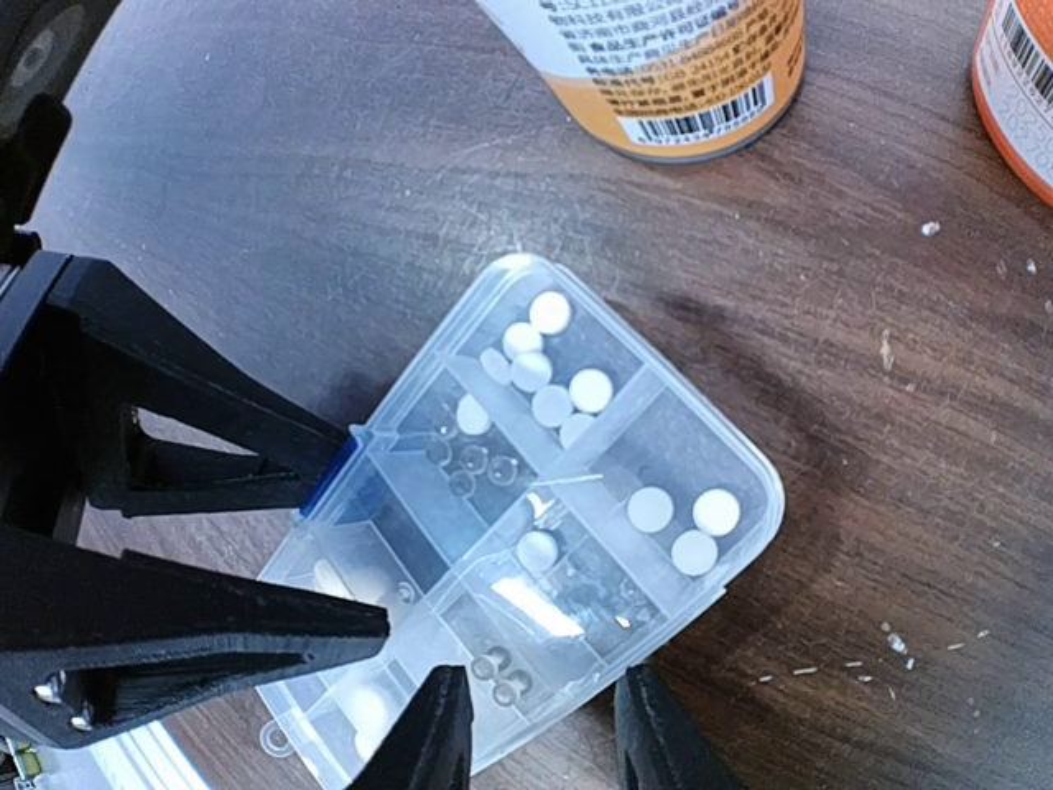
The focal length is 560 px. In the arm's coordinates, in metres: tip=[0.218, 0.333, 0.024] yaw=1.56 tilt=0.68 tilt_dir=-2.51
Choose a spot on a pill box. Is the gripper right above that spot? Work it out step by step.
Pill box: pixel (477, 517)
Going straight down, the gripper lands at: (549, 685)
Gap right in the picture: about -0.018 m
Gap up in the picture: about 0.031 m
Picture right, in the arm's axes = (cos(yaw), sin(yaw)) = (cos(1.56), sin(1.56)) = (0.011, 1.000)
Picture up, in the arm's axes = (-sin(yaw), cos(yaw)) = (-1.000, 0.011)
Move = gap right * picture right + gap up * picture up = -0.018 * (0.011, 1.000) + 0.031 * (-1.000, 0.011) = (-0.031, -0.018) m
Goal = tip + move = (0.218, 0.333) + (-0.031, -0.018) = (0.187, 0.315) m
Distance to move = sqrt((-0.031)^2 + (-0.018)^2) = 0.036 m
Lined up (within 0.02 m)? 0.036 >= 0.02, so no
